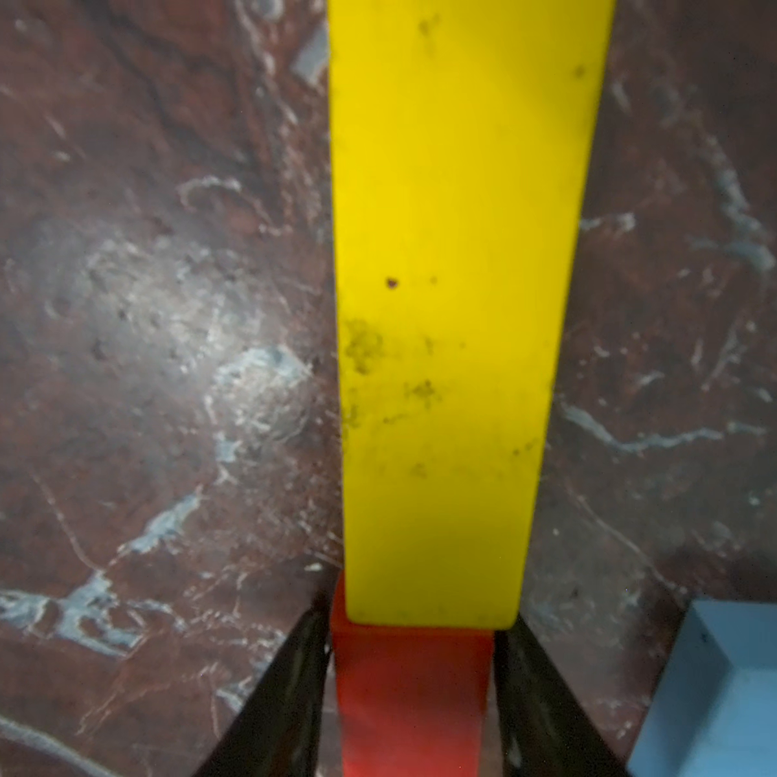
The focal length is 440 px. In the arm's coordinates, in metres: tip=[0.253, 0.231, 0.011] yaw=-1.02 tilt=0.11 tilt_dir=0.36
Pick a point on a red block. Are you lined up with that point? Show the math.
Red block: at (412, 706)
Going straight down, the gripper lands at: (410, 630)
Error right in the picture ~ 0.000 m
Error up in the picture ~ -0.005 m
Picture right, in the arm's axes = (cos(yaw), sin(yaw)) = (cos(-1.02), sin(-1.02)) = (0.523, -0.852)
Picture up, in the arm's axes = (-sin(yaw), cos(yaw)) = (0.852, 0.523)
Move = error right * picture right + error up * picture up = 0.000 * (0.523, -0.852) + (-0.005) * (0.852, 0.523) = (-0.004, -0.003) m
New position = tip + move = (0.253, 0.231) + (-0.004, -0.003) = (0.249, 0.228) m
Distance to move = sqrt((-0.004)**2 + (-0.003)**2) = 0.005 m
Lined up (within 0.02 m)? 0.005 < 0.02, so yes
